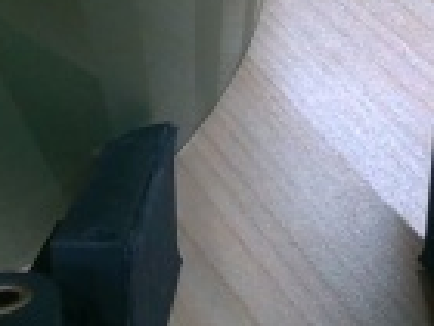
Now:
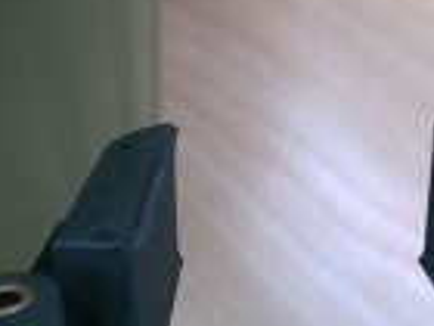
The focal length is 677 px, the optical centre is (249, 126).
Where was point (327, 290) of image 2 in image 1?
out of view
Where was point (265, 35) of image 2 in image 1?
out of view
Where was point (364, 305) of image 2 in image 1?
out of view
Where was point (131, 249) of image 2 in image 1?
on the gripper
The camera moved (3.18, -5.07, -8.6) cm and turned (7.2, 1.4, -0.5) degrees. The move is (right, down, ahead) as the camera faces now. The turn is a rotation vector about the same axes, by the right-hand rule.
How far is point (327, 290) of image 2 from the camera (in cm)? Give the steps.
Same point in image 1: out of view, so can't triangulate
Depth ≈ 21.9 cm
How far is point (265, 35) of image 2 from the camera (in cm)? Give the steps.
Same point in image 1: out of view, so can't triangulate
Depth ≈ 29.5 cm
